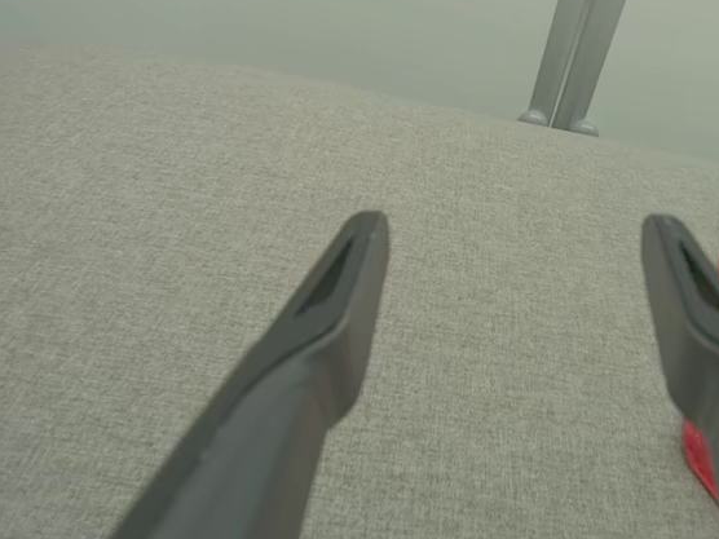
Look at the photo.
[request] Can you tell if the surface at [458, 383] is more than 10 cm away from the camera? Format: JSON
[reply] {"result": true}
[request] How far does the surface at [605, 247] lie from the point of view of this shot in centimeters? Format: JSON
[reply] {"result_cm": 30.9}
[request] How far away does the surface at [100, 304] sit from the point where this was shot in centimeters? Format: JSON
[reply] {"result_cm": 25.9}
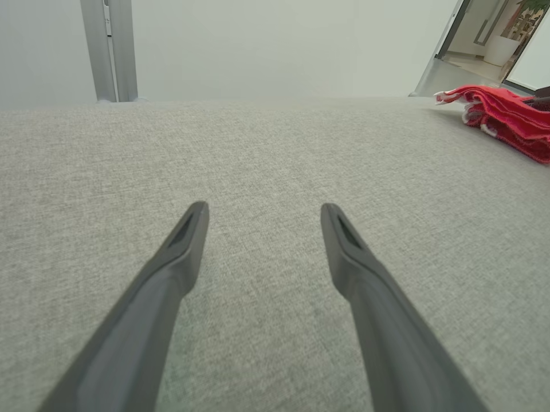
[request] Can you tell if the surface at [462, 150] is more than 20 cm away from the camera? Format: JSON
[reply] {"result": true}
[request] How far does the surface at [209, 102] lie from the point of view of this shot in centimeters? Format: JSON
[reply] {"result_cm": 28.0}
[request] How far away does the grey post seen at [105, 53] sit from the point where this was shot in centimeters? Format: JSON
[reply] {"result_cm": 46.2}
